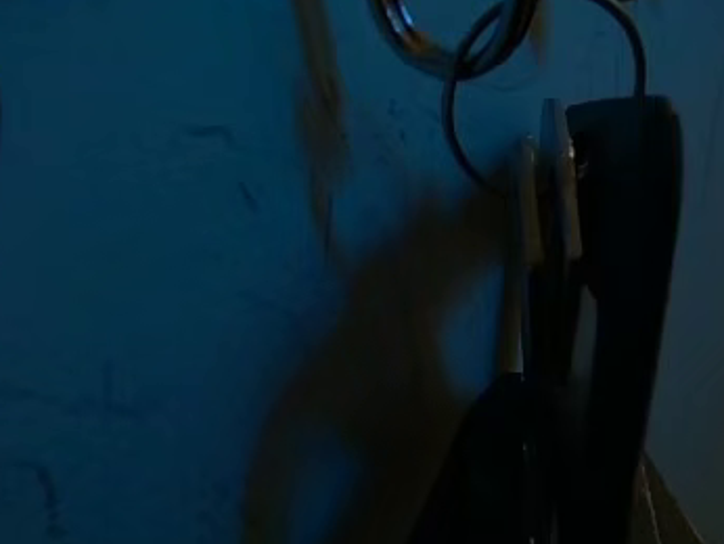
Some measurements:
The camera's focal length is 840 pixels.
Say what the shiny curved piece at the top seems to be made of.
Shiny metal

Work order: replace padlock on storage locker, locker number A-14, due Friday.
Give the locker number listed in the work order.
A-14

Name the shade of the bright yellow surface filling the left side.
It's blue, not yellow.

Work out how far the spot at (x=239, y=496) is from the camera's viewpoint. (Unit: inches)
3.4

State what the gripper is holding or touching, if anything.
No gripper can be clearly made out, so I can't tell whether it is holding or touching anything.

The keys at (x=563, y=195) are how far from the camera (inches)?
3.4

Verify: the spot at (x=281, y=444) has smaller depth from the camera than the spot at (x=515, y=325). Write 1 for yes and 0 for no.
1

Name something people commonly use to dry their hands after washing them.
A towel

